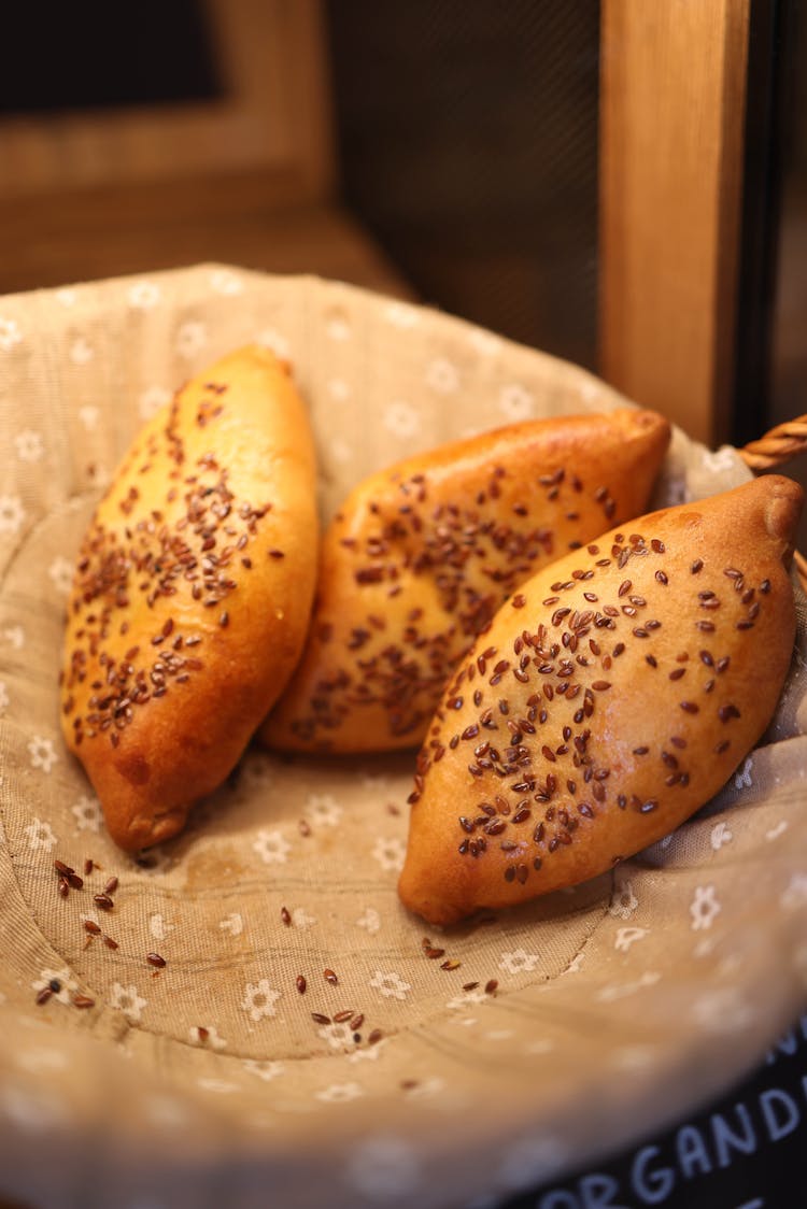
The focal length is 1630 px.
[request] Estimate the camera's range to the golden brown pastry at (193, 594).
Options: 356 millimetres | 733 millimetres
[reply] 356 millimetres
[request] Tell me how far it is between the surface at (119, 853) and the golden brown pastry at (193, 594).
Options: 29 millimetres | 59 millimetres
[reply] 59 millimetres
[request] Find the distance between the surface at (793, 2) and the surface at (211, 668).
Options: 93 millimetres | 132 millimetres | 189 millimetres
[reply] 189 millimetres
